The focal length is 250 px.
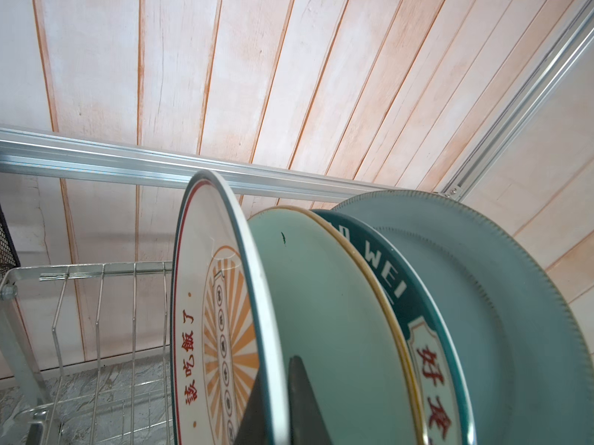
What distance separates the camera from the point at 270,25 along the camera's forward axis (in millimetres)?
279

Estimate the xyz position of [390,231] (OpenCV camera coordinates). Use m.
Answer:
(0.073, 0.007, 0.201)

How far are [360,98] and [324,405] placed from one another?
1.229 ft

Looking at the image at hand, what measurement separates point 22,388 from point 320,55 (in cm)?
45.6

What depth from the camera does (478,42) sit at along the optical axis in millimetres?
413

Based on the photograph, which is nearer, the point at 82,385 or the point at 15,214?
the point at 15,214

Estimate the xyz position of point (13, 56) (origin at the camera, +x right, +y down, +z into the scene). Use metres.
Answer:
(-0.244, -0.134, 0.201)

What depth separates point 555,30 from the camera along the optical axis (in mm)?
458

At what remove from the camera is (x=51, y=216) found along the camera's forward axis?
0.279 metres

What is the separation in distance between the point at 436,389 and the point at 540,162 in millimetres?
594

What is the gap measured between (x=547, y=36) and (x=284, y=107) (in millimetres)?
479

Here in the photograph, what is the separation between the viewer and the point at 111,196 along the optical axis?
29.8 centimetres

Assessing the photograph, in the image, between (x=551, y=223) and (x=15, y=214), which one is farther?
(x=551, y=223)

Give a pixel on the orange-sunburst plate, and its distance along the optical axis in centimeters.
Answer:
(217,308), 16.6 centimeters

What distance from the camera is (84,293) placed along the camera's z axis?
1.169ft

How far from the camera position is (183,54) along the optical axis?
0.844 feet

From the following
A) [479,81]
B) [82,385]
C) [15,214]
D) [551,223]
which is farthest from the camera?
[551,223]

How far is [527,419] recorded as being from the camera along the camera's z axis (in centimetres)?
12.5

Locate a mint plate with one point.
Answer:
(317, 308)
